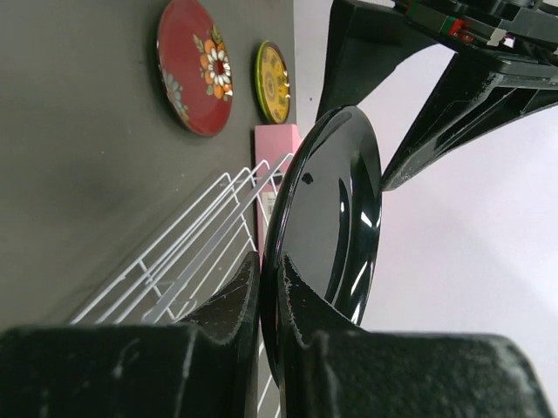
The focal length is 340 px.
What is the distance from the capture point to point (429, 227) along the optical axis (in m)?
0.772

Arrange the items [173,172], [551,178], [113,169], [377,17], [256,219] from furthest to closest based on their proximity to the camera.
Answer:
[551,178], [256,219], [173,172], [113,169], [377,17]

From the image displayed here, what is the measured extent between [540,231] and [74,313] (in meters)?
0.826

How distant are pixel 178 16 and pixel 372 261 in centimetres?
34.1

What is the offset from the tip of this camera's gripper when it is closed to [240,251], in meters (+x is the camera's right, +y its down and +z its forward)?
(-0.058, 0.043, 0.402)

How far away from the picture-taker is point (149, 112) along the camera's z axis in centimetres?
35.5

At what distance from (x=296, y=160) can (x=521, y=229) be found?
0.764 metres

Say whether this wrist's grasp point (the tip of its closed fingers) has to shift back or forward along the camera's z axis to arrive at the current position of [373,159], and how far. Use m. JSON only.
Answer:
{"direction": "forward", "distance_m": 0.072}

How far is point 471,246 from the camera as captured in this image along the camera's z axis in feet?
2.454

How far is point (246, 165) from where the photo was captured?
571mm

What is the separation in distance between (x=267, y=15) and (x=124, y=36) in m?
0.414

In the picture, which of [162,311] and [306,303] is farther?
[162,311]

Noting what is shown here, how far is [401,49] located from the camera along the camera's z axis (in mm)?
224

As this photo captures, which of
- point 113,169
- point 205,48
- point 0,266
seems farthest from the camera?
point 205,48

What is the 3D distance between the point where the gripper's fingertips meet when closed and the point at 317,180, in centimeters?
5.4

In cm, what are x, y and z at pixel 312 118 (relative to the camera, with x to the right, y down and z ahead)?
(8.2, -22.7, 83.2)

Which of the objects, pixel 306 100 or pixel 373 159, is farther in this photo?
pixel 306 100

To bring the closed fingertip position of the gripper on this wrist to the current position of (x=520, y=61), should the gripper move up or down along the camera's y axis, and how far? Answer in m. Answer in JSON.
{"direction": "up", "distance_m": 0.085}

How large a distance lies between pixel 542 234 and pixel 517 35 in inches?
27.56

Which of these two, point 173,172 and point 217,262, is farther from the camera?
point 217,262

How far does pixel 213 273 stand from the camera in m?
0.472

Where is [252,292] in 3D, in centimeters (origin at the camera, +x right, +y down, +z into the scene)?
(-0.8, 2.3, 9.7)

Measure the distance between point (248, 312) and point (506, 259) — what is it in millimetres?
816

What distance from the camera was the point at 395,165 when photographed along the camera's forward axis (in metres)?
0.187

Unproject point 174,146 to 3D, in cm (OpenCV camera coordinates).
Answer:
(-12.0, -7.5, 39.5)

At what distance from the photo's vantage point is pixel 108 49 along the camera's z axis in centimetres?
30.5

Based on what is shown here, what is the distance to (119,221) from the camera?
31.9 cm
